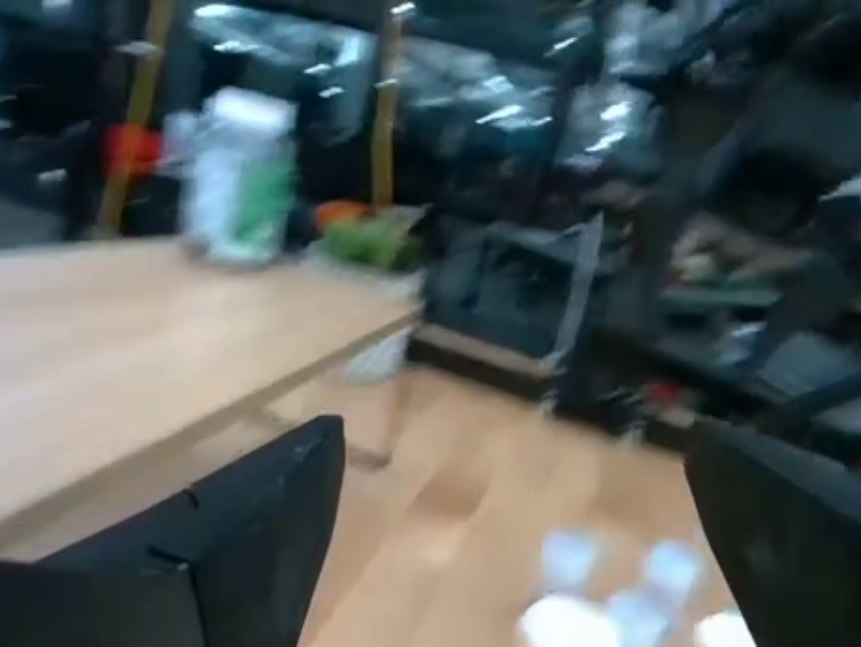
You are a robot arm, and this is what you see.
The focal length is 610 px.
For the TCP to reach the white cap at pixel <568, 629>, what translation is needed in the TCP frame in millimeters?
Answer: For the tool tip to get to the white cap at pixel <568, 629>, move it 44 millimeters right, 181 millimeters down and 139 millimeters forward.
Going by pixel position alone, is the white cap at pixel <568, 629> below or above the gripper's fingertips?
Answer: In the photo, the white cap at pixel <568, 629> is below the gripper's fingertips.
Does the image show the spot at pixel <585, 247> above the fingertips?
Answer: Yes.
